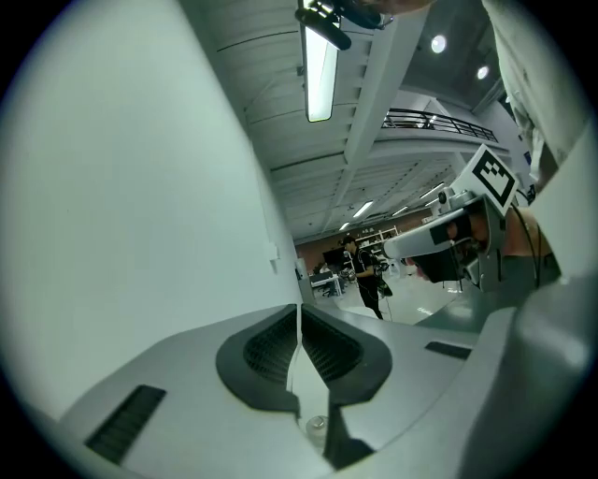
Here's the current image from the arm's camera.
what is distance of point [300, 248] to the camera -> Roughly 4.834 metres.
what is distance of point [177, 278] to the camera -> Roughly 0.170 metres.
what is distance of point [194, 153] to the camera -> Roughly 0.266 metres.
